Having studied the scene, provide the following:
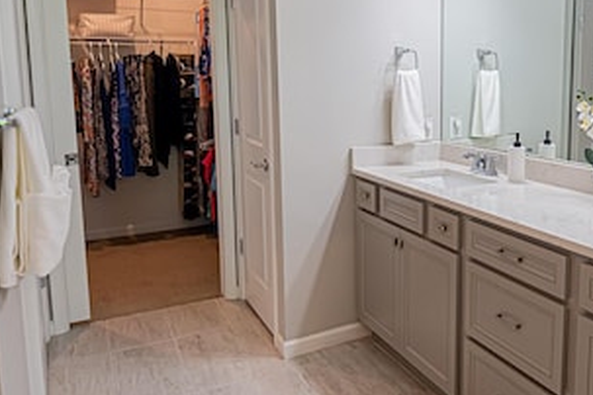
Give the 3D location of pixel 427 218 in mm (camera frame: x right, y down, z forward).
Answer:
(544, 82, 2261)

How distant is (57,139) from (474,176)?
2.19m

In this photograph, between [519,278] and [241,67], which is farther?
[241,67]

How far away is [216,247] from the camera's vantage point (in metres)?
4.73

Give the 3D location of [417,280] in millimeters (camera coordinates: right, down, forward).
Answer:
(525, 349, 2376)

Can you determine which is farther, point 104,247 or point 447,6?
point 104,247

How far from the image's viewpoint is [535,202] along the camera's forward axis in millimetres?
2004

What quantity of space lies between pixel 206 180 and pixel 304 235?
212 centimetres

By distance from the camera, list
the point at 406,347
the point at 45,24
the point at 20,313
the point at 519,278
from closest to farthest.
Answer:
1. the point at 519,278
2. the point at 20,313
3. the point at 406,347
4. the point at 45,24

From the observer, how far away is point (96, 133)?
15.4 ft

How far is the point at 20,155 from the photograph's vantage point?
5.71 feet

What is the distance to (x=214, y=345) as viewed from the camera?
10.2 ft

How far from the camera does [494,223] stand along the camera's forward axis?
1.84m

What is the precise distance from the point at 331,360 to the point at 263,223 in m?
0.78

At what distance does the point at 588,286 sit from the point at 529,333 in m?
0.33

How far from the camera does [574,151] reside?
7.24ft

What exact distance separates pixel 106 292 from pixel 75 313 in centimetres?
47

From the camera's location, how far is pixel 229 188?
349cm

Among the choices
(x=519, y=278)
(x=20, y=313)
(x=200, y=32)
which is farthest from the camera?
(x=200, y=32)

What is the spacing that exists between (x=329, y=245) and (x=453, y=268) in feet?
2.88

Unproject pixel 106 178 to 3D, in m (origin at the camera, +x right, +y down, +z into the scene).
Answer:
(-1.47, -0.17, 4.81)

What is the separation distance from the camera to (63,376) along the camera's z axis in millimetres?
2932
